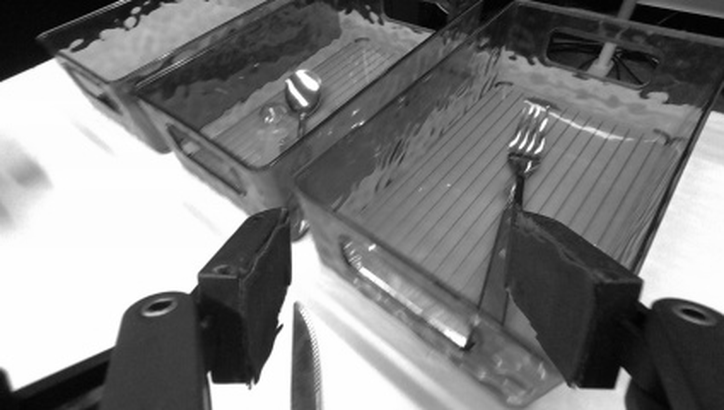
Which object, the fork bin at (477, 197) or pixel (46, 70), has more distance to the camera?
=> pixel (46, 70)
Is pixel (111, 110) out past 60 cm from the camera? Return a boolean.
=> false
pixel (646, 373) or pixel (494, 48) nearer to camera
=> pixel (646, 373)
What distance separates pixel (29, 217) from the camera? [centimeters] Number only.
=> 31
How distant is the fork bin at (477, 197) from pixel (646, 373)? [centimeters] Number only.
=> 22
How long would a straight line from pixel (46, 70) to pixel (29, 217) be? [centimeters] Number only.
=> 27
